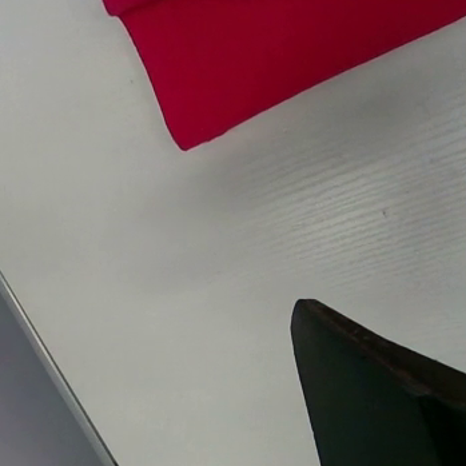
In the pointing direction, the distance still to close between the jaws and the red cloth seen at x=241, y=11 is 0.123 meters.
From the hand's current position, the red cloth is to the right.
